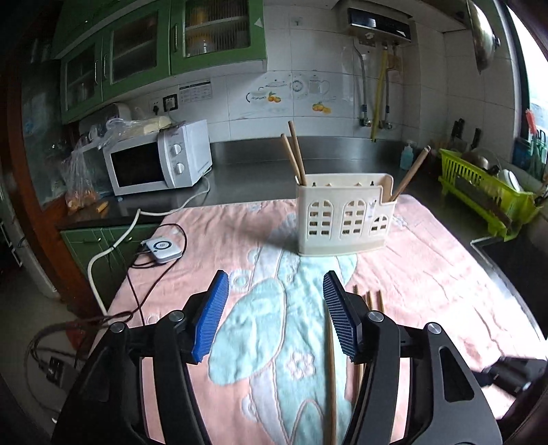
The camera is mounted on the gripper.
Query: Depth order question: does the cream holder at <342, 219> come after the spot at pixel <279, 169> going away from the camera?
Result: No
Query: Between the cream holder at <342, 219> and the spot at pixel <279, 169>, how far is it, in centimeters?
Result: 64.1 cm
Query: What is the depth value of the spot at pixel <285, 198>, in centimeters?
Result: 67.7 cm
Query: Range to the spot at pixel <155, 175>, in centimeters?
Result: 74.3 cm
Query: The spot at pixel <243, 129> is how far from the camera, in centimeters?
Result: 101.5 cm
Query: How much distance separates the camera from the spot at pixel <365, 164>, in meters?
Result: 1.011 m
